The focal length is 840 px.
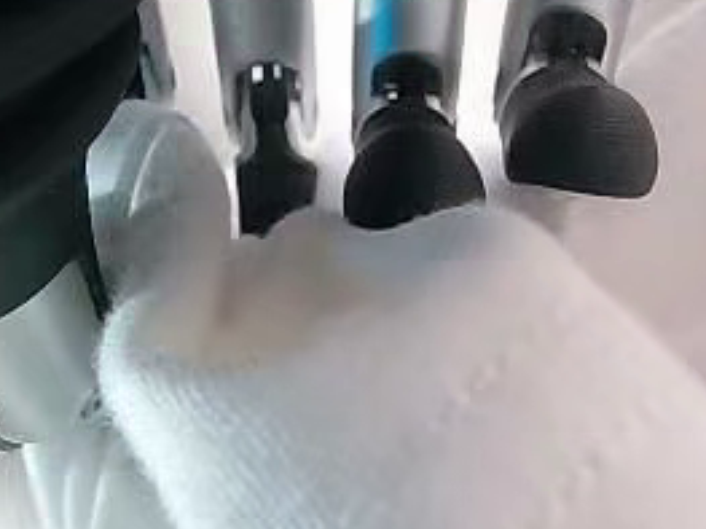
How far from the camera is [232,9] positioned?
11.9 centimetres

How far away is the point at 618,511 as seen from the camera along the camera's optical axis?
0.271ft

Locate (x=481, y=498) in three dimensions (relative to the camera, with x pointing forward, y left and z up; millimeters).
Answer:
(80, -12, -22)

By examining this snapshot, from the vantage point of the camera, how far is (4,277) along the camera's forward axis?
7.2 cm

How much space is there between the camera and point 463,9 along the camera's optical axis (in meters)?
0.136

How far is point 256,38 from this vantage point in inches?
4.82

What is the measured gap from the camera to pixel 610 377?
0.089 m

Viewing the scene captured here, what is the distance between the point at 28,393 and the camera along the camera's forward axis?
88 millimetres

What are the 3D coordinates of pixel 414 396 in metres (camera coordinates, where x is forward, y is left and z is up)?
(0.084, -0.006, -0.013)

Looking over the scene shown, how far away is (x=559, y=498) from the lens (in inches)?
3.21

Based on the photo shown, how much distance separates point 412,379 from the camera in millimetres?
85
